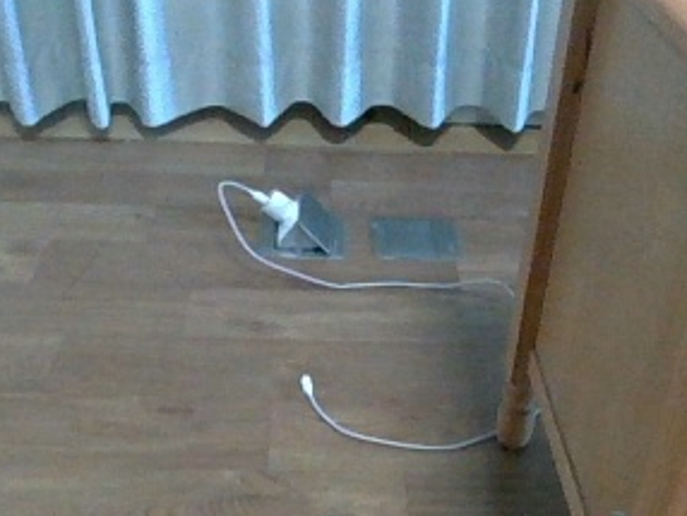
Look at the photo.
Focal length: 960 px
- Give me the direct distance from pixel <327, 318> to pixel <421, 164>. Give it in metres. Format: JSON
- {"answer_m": 0.48}
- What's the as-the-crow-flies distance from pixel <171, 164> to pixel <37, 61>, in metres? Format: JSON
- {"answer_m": 0.26}
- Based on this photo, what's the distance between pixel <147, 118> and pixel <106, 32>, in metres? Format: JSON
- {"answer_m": 0.14}
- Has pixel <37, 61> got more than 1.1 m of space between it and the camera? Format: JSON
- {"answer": true}
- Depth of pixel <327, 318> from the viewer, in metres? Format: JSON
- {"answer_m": 1.16}
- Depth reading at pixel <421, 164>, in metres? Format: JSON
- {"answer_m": 1.56}
